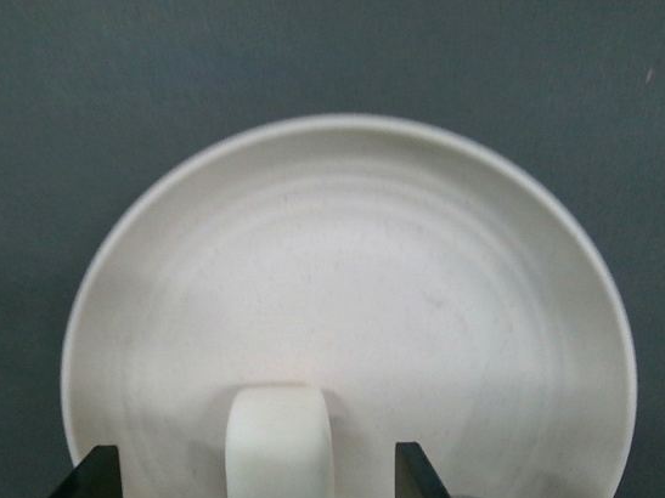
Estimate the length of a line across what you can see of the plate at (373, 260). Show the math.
Real size ≈ 19.6 cm
Opposite edges: (63, 416), (610, 278)
Size in the image = √((610 - 63)² + (416 - 278)²) = 564 px
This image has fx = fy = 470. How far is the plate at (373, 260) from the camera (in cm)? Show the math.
Depth = focal length · real size / size in the image = 470 · 19.6 / 564 = 16.3 cm
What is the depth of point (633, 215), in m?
0.17
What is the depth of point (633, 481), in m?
0.19
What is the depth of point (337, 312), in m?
0.18
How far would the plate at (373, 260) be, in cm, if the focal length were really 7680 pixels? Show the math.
Depth = focal length · real size / size in the image = 7680 · 19.6 / 564 = 266.9 cm
